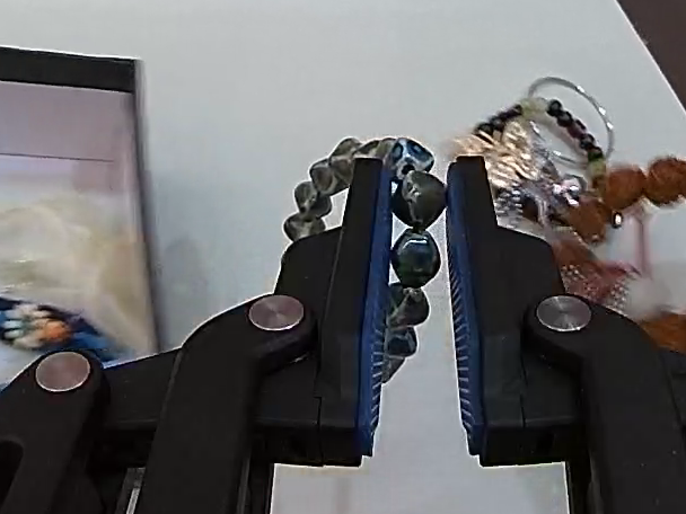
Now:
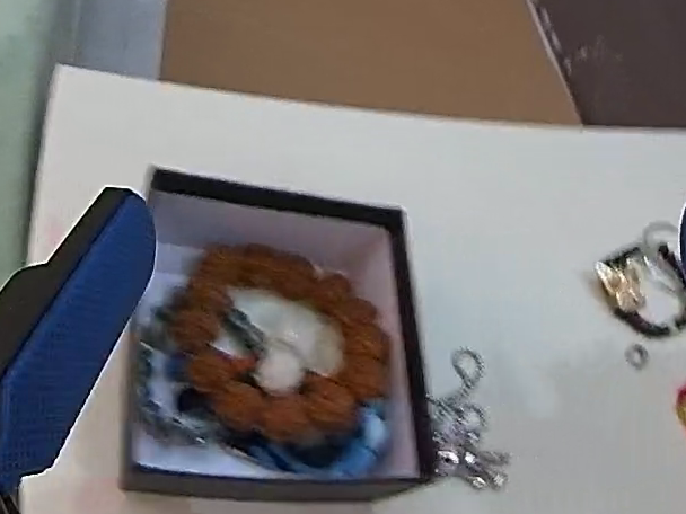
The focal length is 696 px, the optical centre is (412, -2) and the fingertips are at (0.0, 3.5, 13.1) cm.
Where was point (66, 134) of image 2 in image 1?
out of view
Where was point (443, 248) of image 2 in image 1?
[250, 123]
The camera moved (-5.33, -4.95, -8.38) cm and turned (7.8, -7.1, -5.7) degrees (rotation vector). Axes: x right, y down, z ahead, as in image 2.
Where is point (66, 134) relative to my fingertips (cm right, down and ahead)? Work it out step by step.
Match in image 1: out of view, so can't triangulate
Estimated depth: about 29.2 cm
Right of the camera: about -16.2 cm
Down from the camera: about 6.4 cm
Offset = (right, down, depth) - fingertips = (-16.2, 6.4, 29.2) - (0.0, 3.5, 13.1) = (-16.2, 2.9, 16.1) cm
Between the fingers? no
